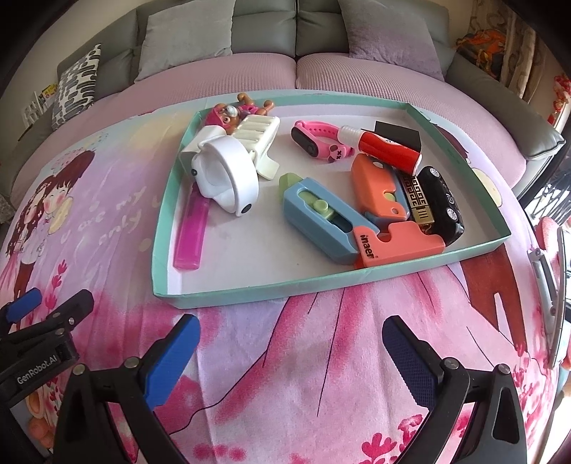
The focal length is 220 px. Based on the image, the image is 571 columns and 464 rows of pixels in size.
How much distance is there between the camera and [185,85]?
1.222ft

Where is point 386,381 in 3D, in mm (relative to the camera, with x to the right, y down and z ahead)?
(60, 80, 110)

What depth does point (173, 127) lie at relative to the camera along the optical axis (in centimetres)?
24.9

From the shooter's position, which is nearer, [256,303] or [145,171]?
[256,303]

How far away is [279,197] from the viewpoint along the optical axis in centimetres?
17.3

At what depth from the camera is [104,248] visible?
0.528 ft

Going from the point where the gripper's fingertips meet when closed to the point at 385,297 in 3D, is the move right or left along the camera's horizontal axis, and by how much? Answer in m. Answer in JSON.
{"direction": "right", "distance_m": 0.064}

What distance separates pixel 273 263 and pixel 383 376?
0.344 feet

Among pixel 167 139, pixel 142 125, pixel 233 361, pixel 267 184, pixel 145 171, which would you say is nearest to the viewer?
pixel 233 361

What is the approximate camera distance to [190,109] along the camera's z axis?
27.5cm

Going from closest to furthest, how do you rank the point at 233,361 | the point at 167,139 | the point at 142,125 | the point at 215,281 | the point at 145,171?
the point at 233,361 < the point at 215,281 < the point at 145,171 < the point at 167,139 < the point at 142,125

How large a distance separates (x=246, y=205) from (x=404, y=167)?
0.127 meters

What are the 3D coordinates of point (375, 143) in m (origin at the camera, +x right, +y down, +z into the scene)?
(0.070, -0.089, 0.154)

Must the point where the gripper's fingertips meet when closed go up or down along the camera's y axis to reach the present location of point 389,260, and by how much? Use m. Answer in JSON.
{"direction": "up", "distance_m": 0.032}

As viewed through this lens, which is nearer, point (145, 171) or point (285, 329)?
point (285, 329)

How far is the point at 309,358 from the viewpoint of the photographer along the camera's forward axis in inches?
4.74

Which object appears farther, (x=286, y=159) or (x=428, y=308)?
(x=286, y=159)

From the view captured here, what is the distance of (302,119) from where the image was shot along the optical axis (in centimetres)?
23.6

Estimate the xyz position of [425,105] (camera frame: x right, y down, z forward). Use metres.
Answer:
(0.307, -0.333, 0.343)

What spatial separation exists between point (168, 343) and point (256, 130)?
15.2cm

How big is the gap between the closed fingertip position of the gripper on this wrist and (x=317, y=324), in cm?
1.8

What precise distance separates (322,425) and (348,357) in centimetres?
4.6

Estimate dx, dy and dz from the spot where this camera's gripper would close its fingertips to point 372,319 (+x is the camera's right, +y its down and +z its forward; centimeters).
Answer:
(5.3, 0.7, 0.1)

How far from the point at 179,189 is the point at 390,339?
191 mm

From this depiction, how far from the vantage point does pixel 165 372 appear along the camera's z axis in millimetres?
67

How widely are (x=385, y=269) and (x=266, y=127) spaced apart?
0.438 feet

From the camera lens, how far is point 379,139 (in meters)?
0.152
